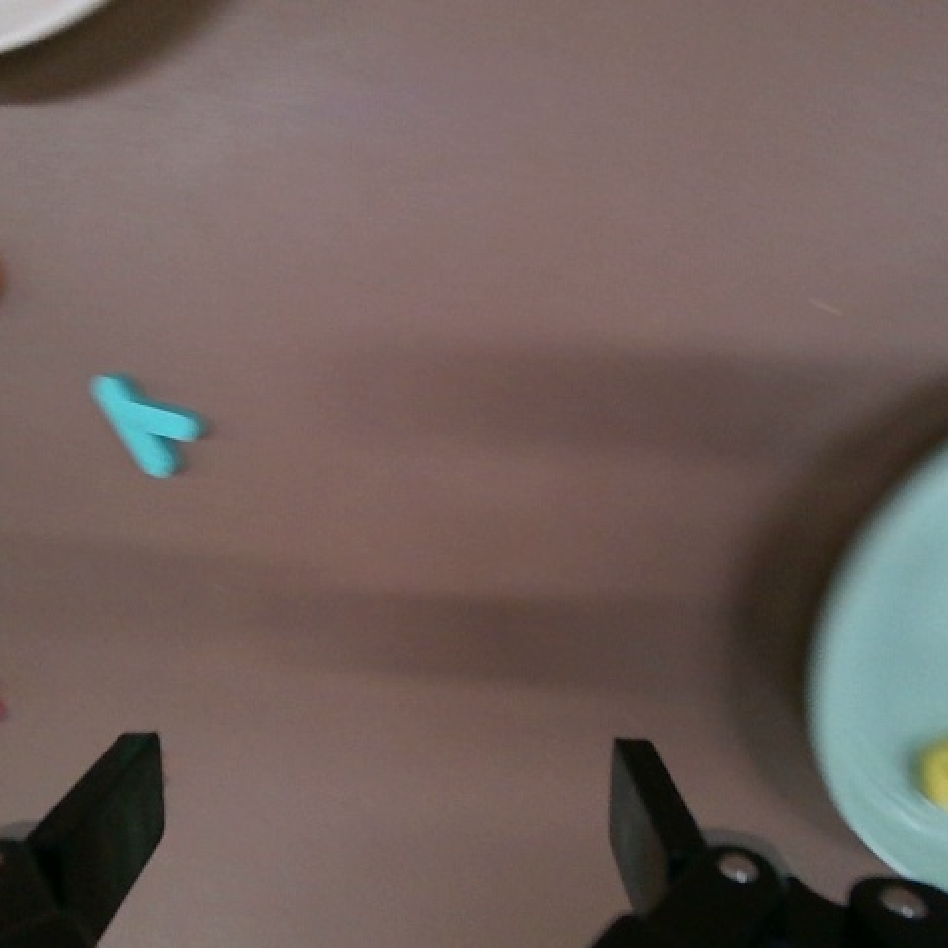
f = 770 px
Fingertips to the green plate at (911, 615): how far, in centimeters?
=> roughly 18.7 centimetres
